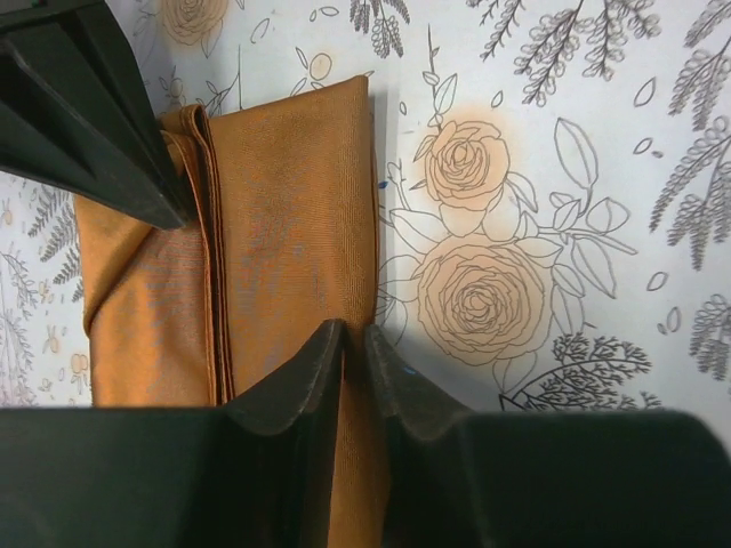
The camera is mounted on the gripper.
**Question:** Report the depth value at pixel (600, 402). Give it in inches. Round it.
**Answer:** 5 inches

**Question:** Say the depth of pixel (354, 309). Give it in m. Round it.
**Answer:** 0.15 metres

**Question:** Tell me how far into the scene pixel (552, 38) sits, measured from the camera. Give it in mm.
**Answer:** 122 millimetres

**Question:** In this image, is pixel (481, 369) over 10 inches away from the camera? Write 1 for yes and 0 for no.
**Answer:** 0

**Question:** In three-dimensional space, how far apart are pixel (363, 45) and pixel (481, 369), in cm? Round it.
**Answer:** 11 centimetres

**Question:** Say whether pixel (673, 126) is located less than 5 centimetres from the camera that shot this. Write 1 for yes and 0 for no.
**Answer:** 0

